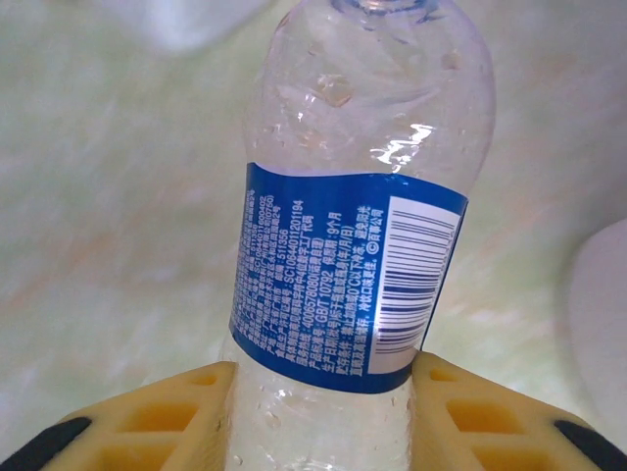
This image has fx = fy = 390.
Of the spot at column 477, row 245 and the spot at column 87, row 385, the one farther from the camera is the spot at column 477, row 245.
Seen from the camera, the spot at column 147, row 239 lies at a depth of 25.1 cm.
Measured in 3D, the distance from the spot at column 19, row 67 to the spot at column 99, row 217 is 12.9 cm.
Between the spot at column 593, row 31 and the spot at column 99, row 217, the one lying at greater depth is the spot at column 593, row 31.
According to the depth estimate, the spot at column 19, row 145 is 25.3 cm from the camera.
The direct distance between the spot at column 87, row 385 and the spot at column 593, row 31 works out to 58.6 cm.
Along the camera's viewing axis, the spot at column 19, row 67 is 27.0 cm out.
